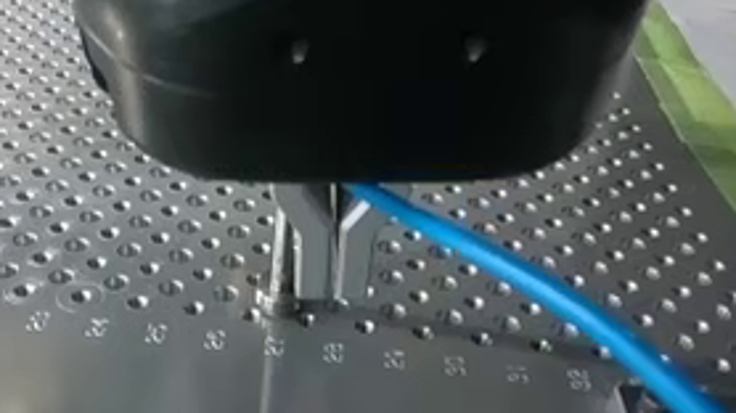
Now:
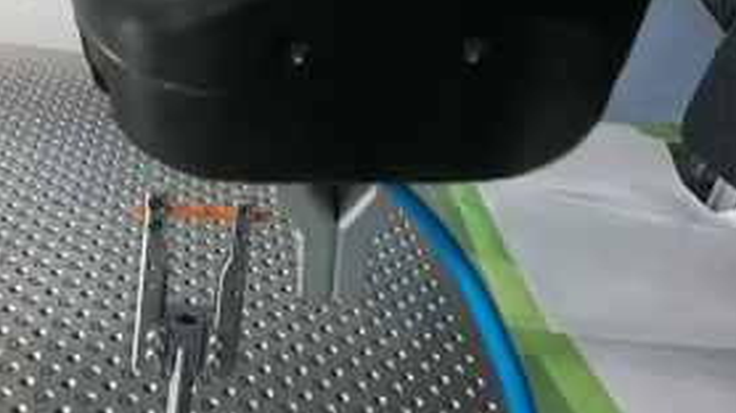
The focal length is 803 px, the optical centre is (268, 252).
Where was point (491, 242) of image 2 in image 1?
[676, 49]
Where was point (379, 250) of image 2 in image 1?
hidden
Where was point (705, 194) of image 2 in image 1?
out of view
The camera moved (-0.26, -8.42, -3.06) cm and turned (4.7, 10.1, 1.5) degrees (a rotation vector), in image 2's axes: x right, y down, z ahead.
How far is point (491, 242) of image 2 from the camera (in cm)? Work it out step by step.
In image 1: (676, 49)
Lens distortion: small
With the camera's turn undone = (676, 49) rotated by (-4.7, -10.1, -1.5) degrees = (502, 121)
Parallax in y = 121 - 242 = -121 px
Pixels from centre = 121 - 252 = -131 px
Depth = (focal length × move down - pixels from centre × move ahead) / parallax = (803 × (-8.42) - (-131) × (-3.06)) / (-121) = (-6761.26 - 400.86) / (-121) = -7162.12 / (-121) = 59.2 cm
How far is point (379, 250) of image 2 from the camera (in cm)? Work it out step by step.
In image 1: hidden, so can't triangulate
Depth ≈ 56.5 cm
